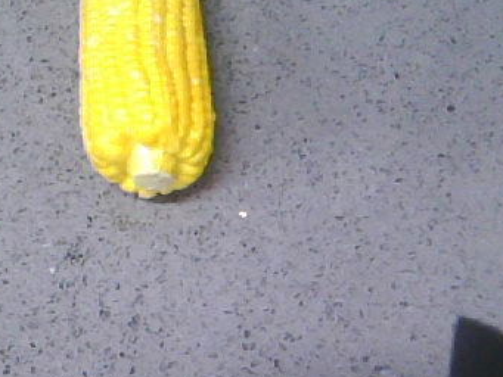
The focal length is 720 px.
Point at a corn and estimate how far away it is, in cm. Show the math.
Location: (145, 31)
Endpoints: (79, 34), (205, 31)
Apparent size = √((205 - 79)² + (34 - 31)²) = 126 px
True size ≈ 4.9 cm
Distance = focal length × true size / apparent size = 720 × 4.9 / 126 = 28.0 cm
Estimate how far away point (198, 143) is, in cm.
26.3
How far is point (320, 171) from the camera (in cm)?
29.7
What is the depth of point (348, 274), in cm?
27.6
